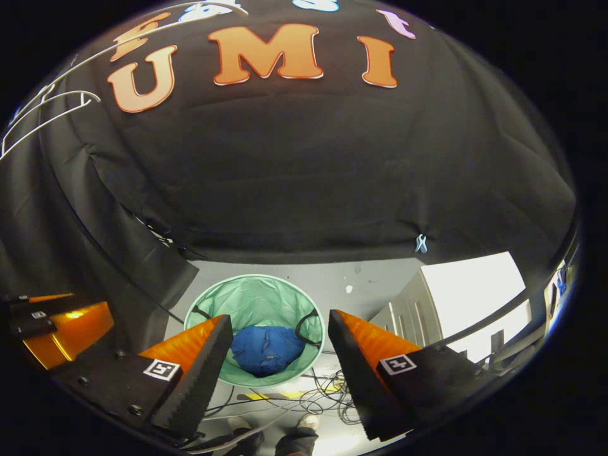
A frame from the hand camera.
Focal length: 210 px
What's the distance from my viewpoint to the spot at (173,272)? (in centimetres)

100.6

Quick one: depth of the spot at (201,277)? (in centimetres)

115.6

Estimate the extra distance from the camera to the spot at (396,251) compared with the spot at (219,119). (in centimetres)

80.3

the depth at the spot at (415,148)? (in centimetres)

81.7

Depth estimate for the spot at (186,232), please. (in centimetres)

102.1

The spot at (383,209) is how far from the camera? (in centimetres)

110.4

